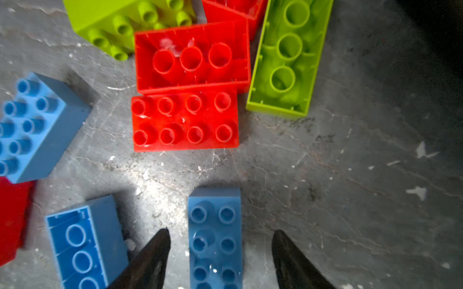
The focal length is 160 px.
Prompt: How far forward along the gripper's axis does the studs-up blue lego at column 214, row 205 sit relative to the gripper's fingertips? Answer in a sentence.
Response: Measured along the approach axis, the fingertips are short of the studs-up blue lego at column 214, row 205 by 6 mm.

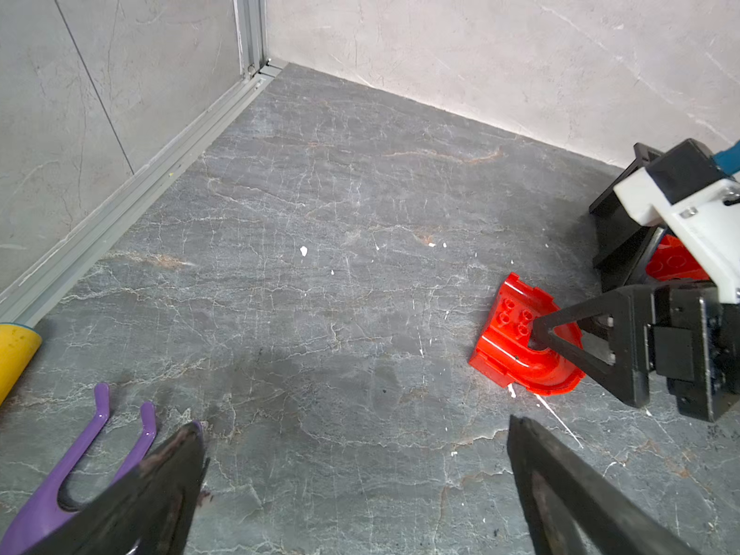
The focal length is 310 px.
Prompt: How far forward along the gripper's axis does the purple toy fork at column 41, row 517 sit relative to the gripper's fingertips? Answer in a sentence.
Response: Measured along the approach axis, the fingertips are short of the purple toy fork at column 41, row 517 by 30 mm.

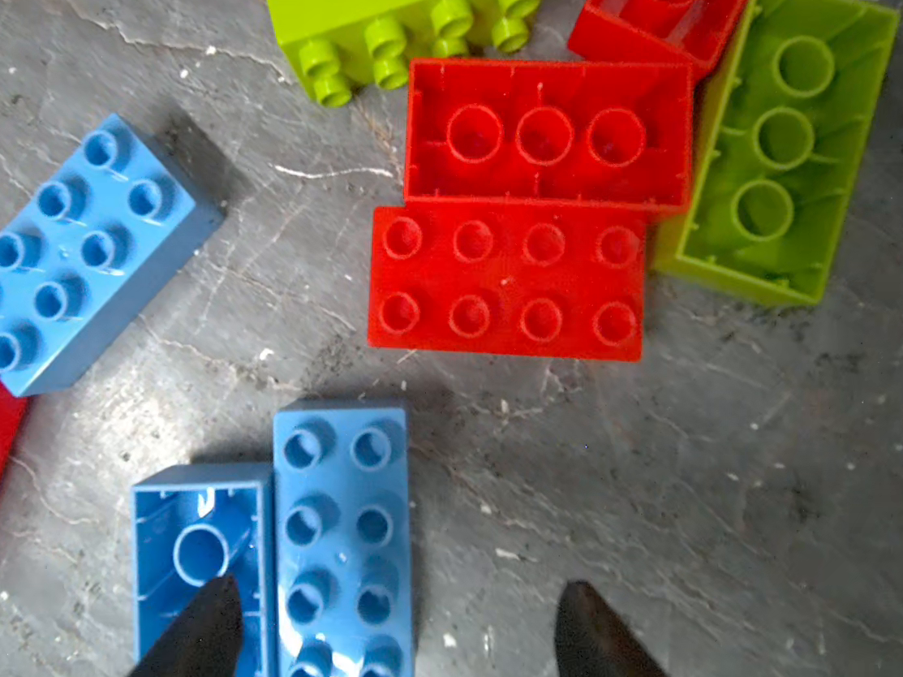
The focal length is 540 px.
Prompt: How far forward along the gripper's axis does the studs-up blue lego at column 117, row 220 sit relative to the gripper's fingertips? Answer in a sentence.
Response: Measured along the approach axis, the fingertips are short of the studs-up blue lego at column 117, row 220 by 67 mm.

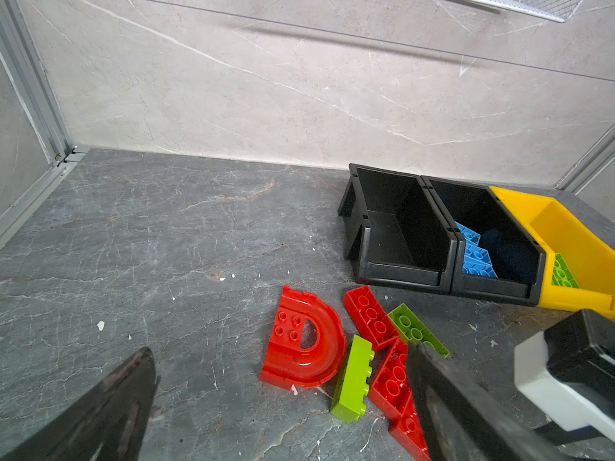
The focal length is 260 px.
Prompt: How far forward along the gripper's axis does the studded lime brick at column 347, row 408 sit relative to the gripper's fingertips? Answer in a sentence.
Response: Measured along the approach axis, the fingertips are short of the studded lime brick at column 347, row 408 by 67 mm.

